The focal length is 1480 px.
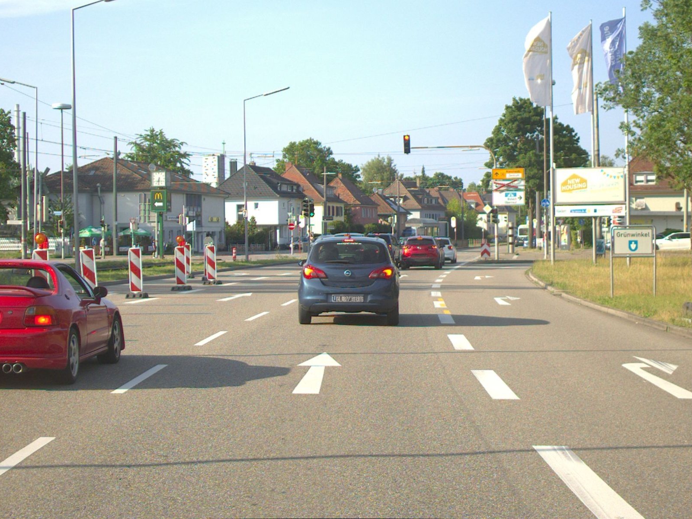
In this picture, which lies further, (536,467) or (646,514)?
(536,467)

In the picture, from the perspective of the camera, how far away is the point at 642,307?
96.1ft

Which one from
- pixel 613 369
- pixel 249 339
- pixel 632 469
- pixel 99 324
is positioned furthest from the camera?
pixel 249 339

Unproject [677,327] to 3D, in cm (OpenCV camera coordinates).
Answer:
(544, 110, 2444)

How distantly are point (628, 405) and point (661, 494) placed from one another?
466 cm

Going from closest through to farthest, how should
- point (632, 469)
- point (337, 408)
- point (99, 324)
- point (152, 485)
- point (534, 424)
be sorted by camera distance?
1. point (152, 485)
2. point (632, 469)
3. point (534, 424)
4. point (337, 408)
5. point (99, 324)

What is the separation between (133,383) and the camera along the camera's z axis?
14.7 meters

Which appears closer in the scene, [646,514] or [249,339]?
[646,514]

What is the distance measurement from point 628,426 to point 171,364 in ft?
21.4

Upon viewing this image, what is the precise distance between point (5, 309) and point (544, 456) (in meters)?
5.54

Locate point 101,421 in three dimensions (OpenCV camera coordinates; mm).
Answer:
(-1970, 1301, 11915)

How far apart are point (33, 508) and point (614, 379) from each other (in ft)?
29.3

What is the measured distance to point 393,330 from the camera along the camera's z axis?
23.6 meters

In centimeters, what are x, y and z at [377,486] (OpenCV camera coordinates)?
(19, 137, 899)

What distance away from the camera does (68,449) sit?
10.4 meters

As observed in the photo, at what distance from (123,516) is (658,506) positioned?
3.01 meters

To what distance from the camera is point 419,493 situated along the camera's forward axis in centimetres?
870

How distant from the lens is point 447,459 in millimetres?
10076

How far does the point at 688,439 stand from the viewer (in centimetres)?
1132

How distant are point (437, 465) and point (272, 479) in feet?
4.18

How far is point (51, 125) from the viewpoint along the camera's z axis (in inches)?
2651

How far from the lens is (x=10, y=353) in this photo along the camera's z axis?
1330 centimetres

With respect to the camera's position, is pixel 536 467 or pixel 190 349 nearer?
pixel 536 467
